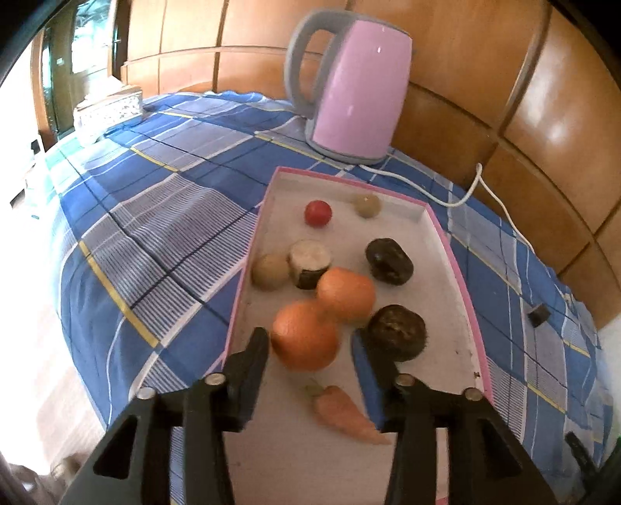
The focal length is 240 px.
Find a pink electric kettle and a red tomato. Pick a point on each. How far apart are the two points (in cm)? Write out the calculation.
Pink electric kettle: pixel (349, 89), depth ≈ 25.9 cm
Red tomato: pixel (317, 213), depth ≈ 22.0 cm
Offset in the image plane ≈ 20.3 cm
Depth offset = 25.9 − 22.0 = 3.9 cm
Total distance = √(offset in the image plane² + depth offset²) = √(20.3² + 3.9²) = 20.7 cm
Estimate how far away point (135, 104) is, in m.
0.327
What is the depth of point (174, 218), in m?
0.207
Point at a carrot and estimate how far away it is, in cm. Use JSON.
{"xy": [344, 414], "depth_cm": 11.8}
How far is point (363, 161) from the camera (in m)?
0.339
